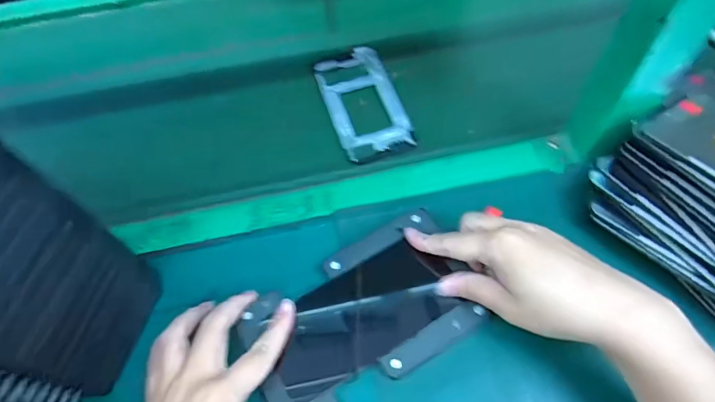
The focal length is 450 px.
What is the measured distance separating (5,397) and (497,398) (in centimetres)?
32.7

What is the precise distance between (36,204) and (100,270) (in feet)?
0.253

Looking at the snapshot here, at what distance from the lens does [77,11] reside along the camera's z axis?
589 millimetres

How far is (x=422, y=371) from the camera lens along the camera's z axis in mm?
335

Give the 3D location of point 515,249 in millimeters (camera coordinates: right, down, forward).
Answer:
(110, 34, 310)

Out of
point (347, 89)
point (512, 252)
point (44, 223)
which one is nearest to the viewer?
point (44, 223)

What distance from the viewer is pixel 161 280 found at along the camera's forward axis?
0.394 m

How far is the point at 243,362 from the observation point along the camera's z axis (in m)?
0.313

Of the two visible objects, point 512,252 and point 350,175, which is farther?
point 350,175

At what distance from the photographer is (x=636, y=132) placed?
36.0 centimetres

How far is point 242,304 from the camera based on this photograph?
0.352m

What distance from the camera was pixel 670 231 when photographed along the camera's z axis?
1.164 ft

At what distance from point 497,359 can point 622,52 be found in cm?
25.3

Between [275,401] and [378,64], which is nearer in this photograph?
[275,401]

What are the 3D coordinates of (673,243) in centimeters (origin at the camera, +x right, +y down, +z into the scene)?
(25.0, 3.4, 35.2)

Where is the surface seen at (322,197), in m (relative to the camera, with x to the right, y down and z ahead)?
(-0.033, -0.003, 0.428)

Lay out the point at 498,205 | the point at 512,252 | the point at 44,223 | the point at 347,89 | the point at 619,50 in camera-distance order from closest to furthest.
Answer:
1. the point at 44,223
2. the point at 512,252
3. the point at 619,50
4. the point at 498,205
5. the point at 347,89

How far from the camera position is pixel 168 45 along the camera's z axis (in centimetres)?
61.9

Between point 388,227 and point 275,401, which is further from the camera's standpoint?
point 388,227

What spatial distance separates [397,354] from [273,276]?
125 mm

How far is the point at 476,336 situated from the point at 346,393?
4.22 inches

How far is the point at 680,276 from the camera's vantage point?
0.351m

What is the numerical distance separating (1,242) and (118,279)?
104 millimetres
